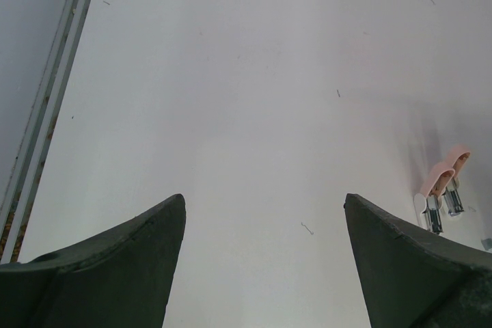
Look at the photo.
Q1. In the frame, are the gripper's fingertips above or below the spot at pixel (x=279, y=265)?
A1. above

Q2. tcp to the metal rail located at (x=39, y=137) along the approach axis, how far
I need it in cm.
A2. approximately 20.4 cm

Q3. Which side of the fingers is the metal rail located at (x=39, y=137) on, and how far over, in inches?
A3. 12.3 in left

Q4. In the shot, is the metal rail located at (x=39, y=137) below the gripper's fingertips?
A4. no

